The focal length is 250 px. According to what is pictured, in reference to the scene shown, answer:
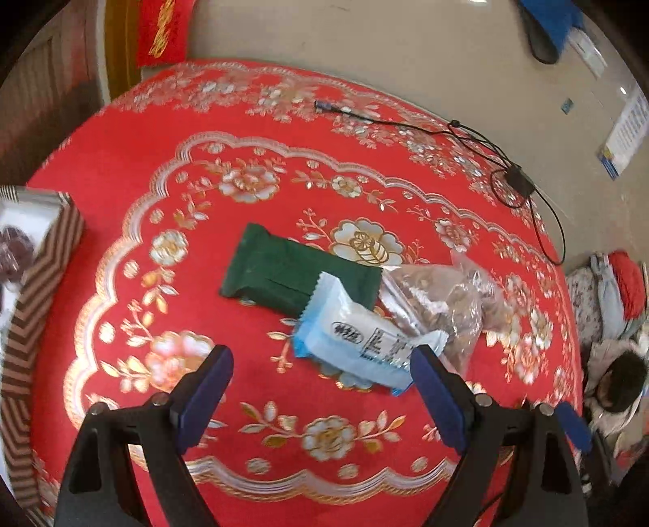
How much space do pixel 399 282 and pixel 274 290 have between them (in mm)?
81

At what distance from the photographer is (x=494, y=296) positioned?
162mm

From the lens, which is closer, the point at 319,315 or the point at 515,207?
the point at 319,315

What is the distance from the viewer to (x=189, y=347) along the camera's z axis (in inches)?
4.85

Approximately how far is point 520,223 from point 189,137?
47.5cm

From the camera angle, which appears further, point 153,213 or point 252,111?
point 252,111

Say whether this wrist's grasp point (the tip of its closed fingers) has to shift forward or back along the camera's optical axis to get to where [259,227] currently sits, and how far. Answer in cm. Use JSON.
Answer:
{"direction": "forward", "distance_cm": 2.9}

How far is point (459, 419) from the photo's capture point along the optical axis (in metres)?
0.062

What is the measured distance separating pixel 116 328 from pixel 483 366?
27.2 centimetres

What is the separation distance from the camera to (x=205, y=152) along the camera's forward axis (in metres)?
0.191

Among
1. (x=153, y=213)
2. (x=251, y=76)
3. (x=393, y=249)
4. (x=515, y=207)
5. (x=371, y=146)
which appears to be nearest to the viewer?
(x=153, y=213)

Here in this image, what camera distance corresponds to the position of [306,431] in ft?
0.394

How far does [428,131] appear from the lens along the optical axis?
1.108 feet

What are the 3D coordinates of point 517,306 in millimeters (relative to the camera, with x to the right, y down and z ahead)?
(222, 30, 214)

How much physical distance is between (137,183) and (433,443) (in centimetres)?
30.7

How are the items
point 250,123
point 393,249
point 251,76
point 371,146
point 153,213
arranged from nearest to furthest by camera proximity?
point 153,213, point 393,249, point 250,123, point 371,146, point 251,76

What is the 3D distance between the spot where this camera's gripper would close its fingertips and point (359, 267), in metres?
0.062

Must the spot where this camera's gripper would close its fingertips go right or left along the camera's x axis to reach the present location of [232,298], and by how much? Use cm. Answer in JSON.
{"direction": "left", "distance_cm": 5.3}

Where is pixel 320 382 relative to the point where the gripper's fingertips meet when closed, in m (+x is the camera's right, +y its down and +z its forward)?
(0.000, 0.024, 0.005)

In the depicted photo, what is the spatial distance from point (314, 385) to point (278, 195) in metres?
0.142

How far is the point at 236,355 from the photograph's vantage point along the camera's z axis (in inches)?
5.08

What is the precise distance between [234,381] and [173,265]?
0.269 feet

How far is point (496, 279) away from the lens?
22.0 centimetres

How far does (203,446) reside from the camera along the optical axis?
3.97 inches

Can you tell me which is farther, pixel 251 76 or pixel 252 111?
pixel 251 76

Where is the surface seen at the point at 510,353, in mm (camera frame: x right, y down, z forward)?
(185, 72, 183)

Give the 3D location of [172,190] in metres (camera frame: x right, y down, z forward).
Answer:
(-0.118, -0.071, 0.165)
